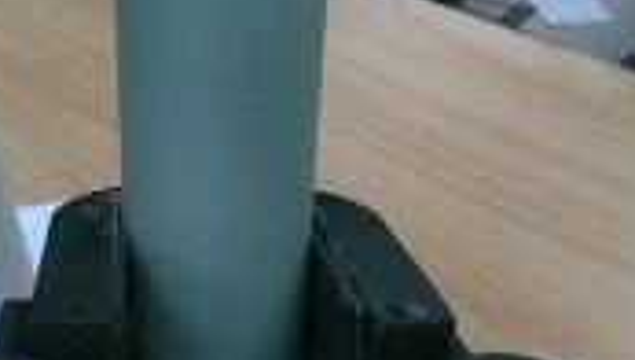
10 cm — is the whisk handle at (222, 104) closer than that to the camera?
yep
Would the surface at (372, 299) be more than 4 cm from the camera in this shot?
yep
Estimate the real-world distance between the surface at (379, 90) and the whisk handle at (222, 104).
36.1 cm
From where this photo was taken, how far away is the surface at (379, 90)?
43.9 cm
farther from camera: the surface at (207, 277) or the surface at (67, 141)?
the surface at (67, 141)
Give me the direct distance from the surface at (244, 53) to the surface at (618, 53).
168.7 cm
So how far is the surface at (67, 141) from the surface at (207, 277)?
33.2 cm
How far is it from the surface at (519, 343) over to the surface at (372, 299)?
25.6 cm
